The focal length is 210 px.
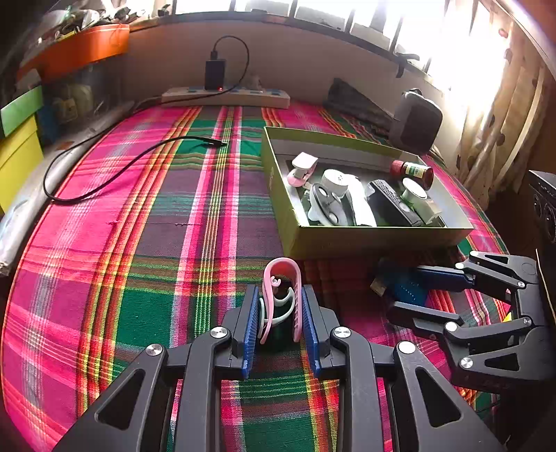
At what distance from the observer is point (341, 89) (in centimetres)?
42.0

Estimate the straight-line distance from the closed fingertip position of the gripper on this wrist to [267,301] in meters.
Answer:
0.021

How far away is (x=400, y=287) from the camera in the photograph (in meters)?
0.135

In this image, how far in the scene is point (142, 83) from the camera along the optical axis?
0.339m

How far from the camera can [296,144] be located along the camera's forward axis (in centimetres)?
22.7

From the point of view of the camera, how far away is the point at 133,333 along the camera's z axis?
0.095m

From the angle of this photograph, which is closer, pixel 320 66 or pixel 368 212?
pixel 368 212

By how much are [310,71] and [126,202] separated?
1.588ft

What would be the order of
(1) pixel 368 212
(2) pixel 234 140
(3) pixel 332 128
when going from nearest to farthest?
(1) pixel 368 212
(2) pixel 234 140
(3) pixel 332 128

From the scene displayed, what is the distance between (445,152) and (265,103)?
0.614 meters

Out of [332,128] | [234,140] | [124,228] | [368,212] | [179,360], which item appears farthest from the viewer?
[332,128]

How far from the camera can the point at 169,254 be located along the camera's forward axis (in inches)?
5.26

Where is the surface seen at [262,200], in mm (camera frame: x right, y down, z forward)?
(-13, -31, 182)

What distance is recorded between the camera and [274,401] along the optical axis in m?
0.089

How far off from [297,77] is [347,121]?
0.539 ft

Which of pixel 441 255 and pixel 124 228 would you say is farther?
pixel 441 255

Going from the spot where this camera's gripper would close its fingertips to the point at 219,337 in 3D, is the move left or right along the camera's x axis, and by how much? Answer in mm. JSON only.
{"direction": "left", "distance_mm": 22}

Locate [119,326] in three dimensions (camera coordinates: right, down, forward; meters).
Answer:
(-0.096, 0.054, 0.095)

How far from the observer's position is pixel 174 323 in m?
0.106

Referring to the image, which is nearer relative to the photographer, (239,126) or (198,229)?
(198,229)

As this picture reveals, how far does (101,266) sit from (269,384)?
13.6cm

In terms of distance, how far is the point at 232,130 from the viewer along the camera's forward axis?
263mm

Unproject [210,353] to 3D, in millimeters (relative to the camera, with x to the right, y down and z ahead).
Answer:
(-24, 41, 65)

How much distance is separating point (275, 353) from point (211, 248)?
81 millimetres

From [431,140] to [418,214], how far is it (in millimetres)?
276

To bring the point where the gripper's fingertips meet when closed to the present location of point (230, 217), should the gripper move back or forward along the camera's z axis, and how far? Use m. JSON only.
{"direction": "forward", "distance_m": 0.033}

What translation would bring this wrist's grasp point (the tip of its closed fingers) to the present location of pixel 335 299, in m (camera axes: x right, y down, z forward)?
(0.039, 0.007, 0.005)
